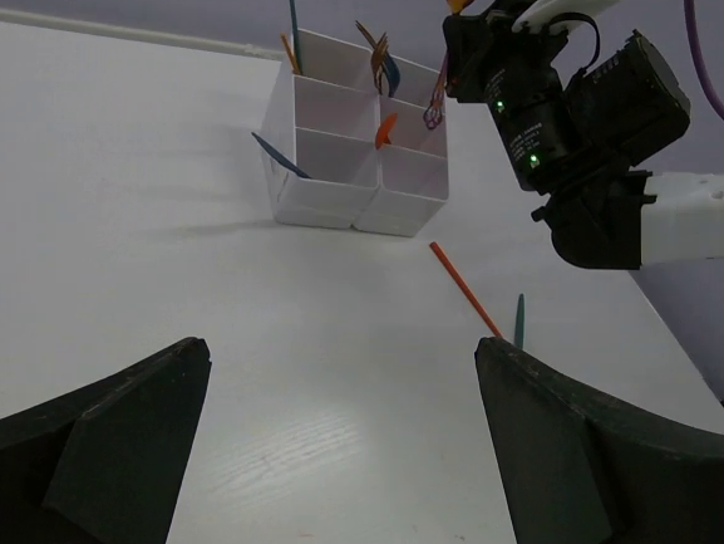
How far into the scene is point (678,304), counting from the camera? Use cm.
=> 78.8 cm
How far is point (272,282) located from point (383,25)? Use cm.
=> 49.8 cm
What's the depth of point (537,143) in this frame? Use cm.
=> 37.6 cm
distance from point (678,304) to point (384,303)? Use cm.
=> 55.4 cm
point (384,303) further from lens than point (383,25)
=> No
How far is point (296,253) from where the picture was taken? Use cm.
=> 51.3 cm
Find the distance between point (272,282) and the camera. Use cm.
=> 48.0 cm
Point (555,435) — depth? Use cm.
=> 9.0 cm
